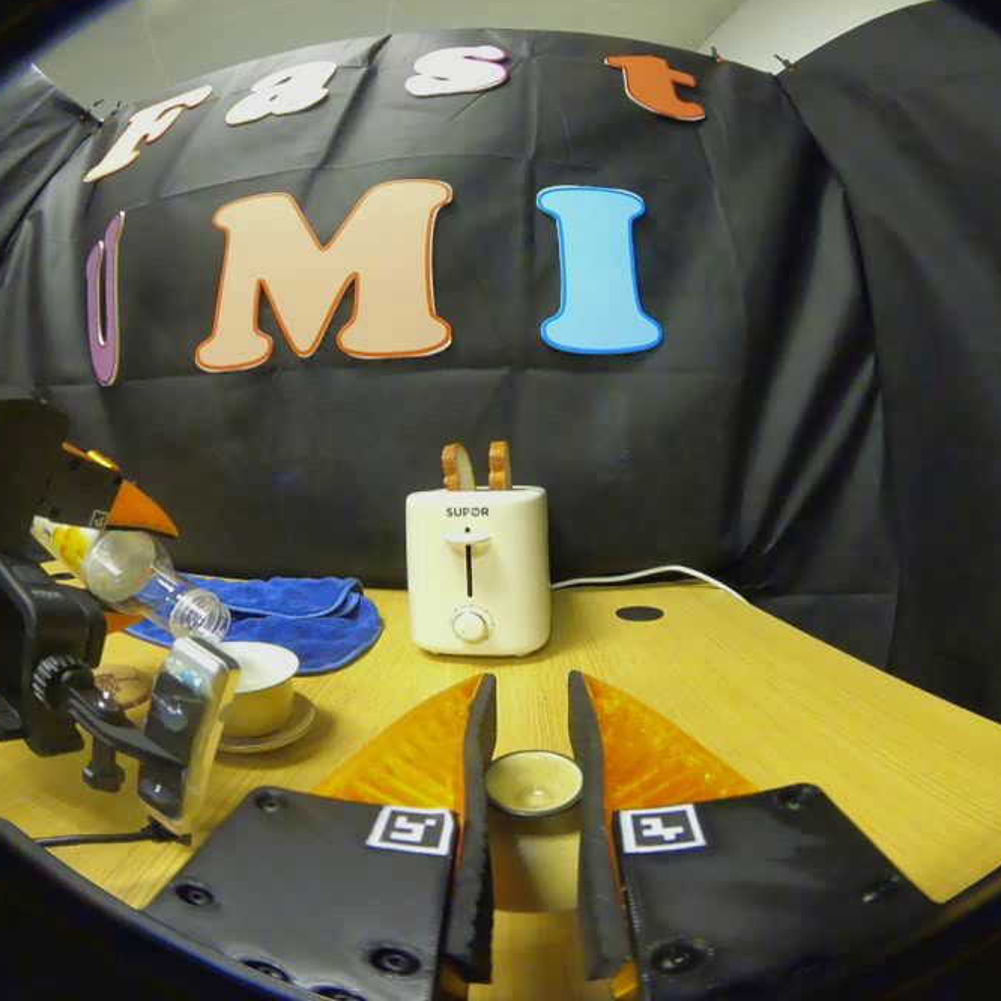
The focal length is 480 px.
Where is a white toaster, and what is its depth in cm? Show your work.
Location: (472, 529)
Edges: (408, 575), (547, 569)
Size in the image = sqrt((547 - 408)^2 + (575 - 569)^2) = 139 px
Physical size ≈ 13.2 cm
Distance = focal length * physical size / size in the image = 480 * 13.2 / 139 = 45.6 cm
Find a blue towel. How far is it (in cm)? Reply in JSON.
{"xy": [313, 615], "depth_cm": 47.3}
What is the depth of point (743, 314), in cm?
64.4
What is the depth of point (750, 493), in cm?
66.9
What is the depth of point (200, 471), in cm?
61.7
